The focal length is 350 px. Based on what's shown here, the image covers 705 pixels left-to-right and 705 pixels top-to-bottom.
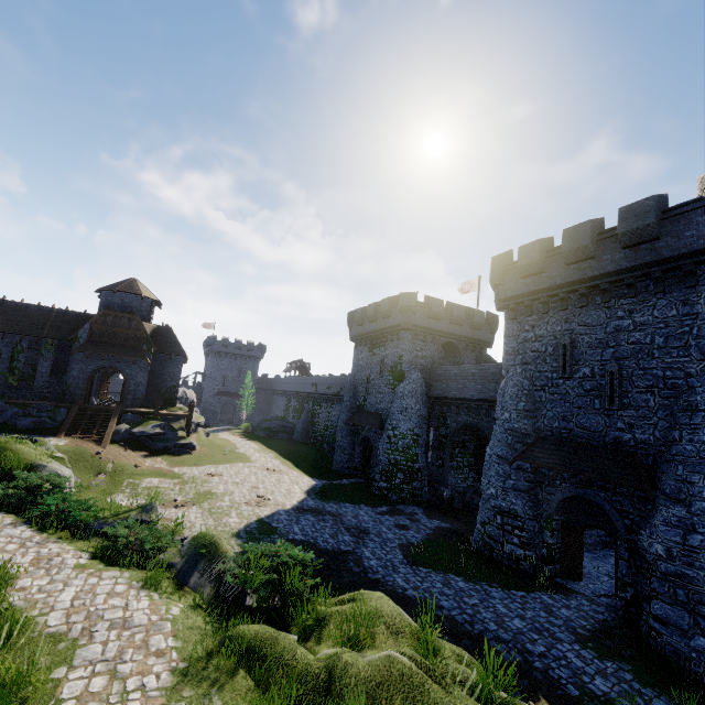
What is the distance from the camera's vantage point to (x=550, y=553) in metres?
16.9

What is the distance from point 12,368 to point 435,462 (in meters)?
39.2

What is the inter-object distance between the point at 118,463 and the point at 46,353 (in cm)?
1656

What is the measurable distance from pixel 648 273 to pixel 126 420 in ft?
124

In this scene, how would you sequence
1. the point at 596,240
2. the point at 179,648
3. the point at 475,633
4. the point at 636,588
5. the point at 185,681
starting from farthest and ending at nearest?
1. the point at 596,240
2. the point at 636,588
3. the point at 475,633
4. the point at 179,648
5. the point at 185,681

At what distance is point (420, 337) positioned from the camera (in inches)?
1227

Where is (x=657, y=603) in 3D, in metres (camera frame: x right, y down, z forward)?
(10.86, 8.94, 12.57)

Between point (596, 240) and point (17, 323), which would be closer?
point (596, 240)

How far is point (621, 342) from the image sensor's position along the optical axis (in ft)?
51.3

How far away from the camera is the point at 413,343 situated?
3080cm

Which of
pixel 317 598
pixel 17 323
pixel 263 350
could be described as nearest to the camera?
pixel 317 598

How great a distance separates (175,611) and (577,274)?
66.3 feet

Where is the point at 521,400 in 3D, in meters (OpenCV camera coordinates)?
(9.26, 2.63, 19.31)

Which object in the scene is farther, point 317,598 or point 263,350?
point 263,350

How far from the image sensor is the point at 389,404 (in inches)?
1226

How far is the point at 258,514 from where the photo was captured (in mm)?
20031

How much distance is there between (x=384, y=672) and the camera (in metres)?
6.08

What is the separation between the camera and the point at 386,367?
32531 millimetres

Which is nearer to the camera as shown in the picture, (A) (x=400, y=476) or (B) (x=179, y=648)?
(B) (x=179, y=648)

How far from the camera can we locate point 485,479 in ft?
65.3

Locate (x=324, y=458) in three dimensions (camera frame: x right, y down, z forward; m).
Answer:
(-3.28, 12.41, 41.16)

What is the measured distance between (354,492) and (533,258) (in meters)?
21.2

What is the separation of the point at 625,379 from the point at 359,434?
932 inches
